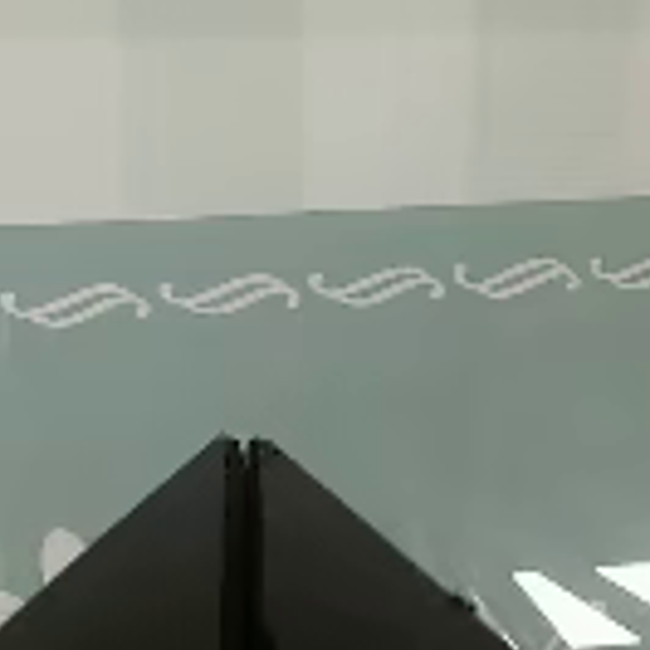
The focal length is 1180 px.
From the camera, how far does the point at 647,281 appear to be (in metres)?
0.296

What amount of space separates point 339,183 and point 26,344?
7.9 cm

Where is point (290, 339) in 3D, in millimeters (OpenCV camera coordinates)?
(-8, 3, 276)

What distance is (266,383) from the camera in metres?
0.278

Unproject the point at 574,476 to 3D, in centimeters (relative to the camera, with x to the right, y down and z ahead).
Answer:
(6.4, 3.9, 30.8)

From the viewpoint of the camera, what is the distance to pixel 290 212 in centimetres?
26.7

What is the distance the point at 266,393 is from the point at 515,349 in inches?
2.49

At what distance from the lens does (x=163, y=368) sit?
27.0 centimetres

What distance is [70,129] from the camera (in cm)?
24.8

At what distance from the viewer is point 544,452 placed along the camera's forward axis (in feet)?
0.997

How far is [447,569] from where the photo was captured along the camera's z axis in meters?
0.307

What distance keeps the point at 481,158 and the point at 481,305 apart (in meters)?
0.036

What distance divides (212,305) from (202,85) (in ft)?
0.165

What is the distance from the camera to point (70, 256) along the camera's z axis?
257 millimetres

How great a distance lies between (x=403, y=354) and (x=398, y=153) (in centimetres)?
4.9

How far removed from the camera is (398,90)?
0.867 ft

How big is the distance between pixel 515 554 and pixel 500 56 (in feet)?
0.424

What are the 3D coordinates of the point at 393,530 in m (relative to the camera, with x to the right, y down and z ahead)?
(0.017, 0.052, 0.300)
